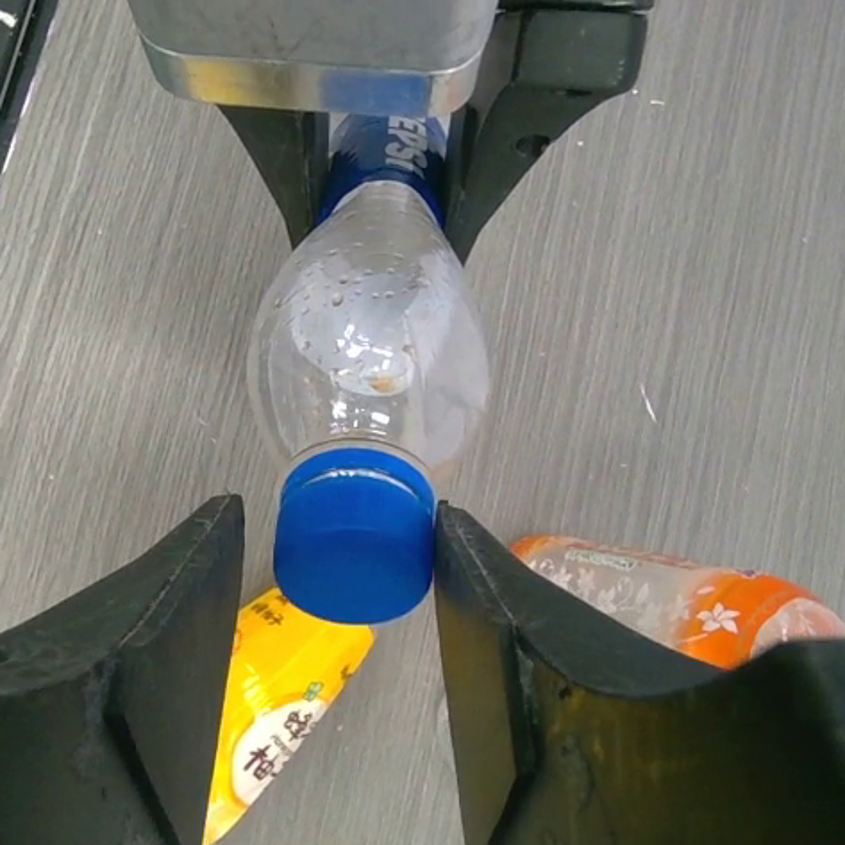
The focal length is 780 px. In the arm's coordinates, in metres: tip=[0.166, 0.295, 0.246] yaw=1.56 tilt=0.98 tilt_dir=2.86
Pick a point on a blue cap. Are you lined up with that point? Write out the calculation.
Blue cap: at (352, 558)
Going straight down, the gripper lands at: (332, 518)
Error right in the picture ≈ -0.001 m
Error up in the picture ≈ -0.007 m
Picture right, in the arm's axes = (cos(yaw), sin(yaw)) = (cos(1.56), sin(1.56)) = (0.011, 1.000)
Picture up, in the arm's axes = (-sin(yaw), cos(yaw)) = (-1.000, 0.011)
Move = error right * picture right + error up * picture up = -0.001 * (0.011, 1.000) + (-0.007) * (-1.000, 0.011) = (0.007, -0.001) m
New position = tip + move = (0.166, 0.295) + (0.007, -0.001) = (0.173, 0.294) m
Distance to move = sqrt(0.007^2 + (-0.001)^2) = 0.007 m
Lined up (within 0.02 m)? 0.007 < 0.02, so yes
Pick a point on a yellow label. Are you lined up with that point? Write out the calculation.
Yellow label: at (299, 652)
Going straight down, the gripper lands at: (332, 518)
Error right in the picture ≈ 0.054 m (measured parallel to the ground, though from here the point appears left of the landing spot)
Error up in the picture ≈ -0.070 m
Picture right, in the arm's axes = (cos(yaw), sin(yaw)) = (cos(1.56), sin(1.56)) = (0.011, 1.000)
Picture up, in the arm's axes = (-sin(yaw), cos(yaw)) = (-1.000, 0.011)
Move = error right * picture right + error up * picture up = 0.054 * (0.011, 1.000) + (-0.070) * (-1.000, 0.011) = (0.071, 0.053) m
New position = tip + move = (0.166, 0.295) + (0.071, 0.053) = (0.237, 0.348) m
Distance to move = sqrt(0.071^2 + 0.053^2) = 0.089 m
Lined up (within 0.02 m)? 0.089 >= 0.02, so no
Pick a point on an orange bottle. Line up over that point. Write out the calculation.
Orange bottle: at (720, 611)
Going straight down, the gripper lands at: (332, 518)
Error right in the picture ≈ 0.173 m
Error up in the picture ≈ -0.041 m
Picture right, in the arm's axes = (cos(yaw), sin(yaw)) = (cos(1.56), sin(1.56)) = (0.011, 1.000)
Picture up, in the arm's axes = (-sin(yaw), cos(yaw)) = (-1.000, 0.011)
Move = error right * picture right + error up * picture up = 0.173 * (0.011, 1.000) + (-0.041) * (-1.000, 0.011) = (0.043, 0.173) m
New position = tip + move = (0.166, 0.295) + (0.043, 0.173) = (0.209, 0.468) m
Distance to move = sqrt(0.043^2 + 0.173^2) = 0.178 m
Already lined up (within 0.02 m)? 0.178 >= 0.02, so no
